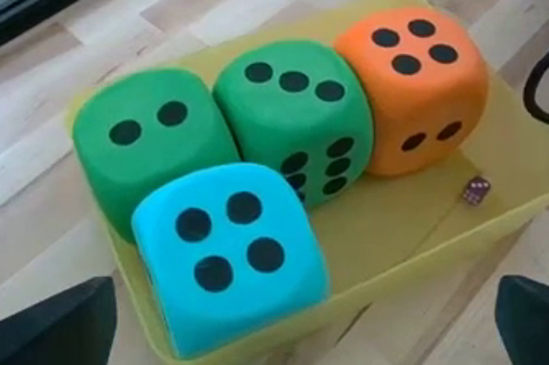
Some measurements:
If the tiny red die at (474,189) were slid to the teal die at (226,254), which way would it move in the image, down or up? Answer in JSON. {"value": "down"}
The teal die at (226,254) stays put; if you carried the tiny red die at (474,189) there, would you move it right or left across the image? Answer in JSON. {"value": "left"}
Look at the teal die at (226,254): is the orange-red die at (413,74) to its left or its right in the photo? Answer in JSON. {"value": "right"}
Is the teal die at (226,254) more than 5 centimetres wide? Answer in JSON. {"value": true}
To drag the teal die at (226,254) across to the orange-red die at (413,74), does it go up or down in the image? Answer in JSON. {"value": "up"}
